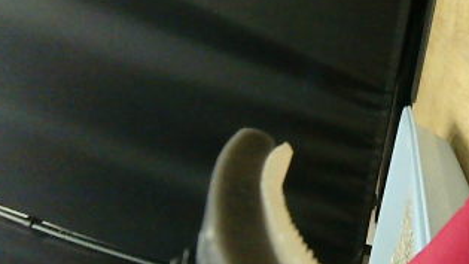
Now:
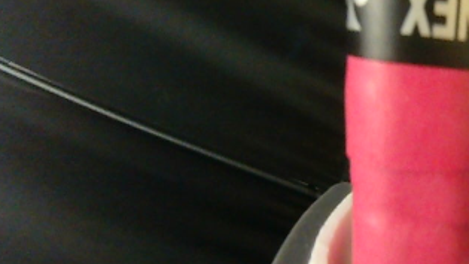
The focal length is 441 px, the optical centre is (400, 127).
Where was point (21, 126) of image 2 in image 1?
[71, 216]
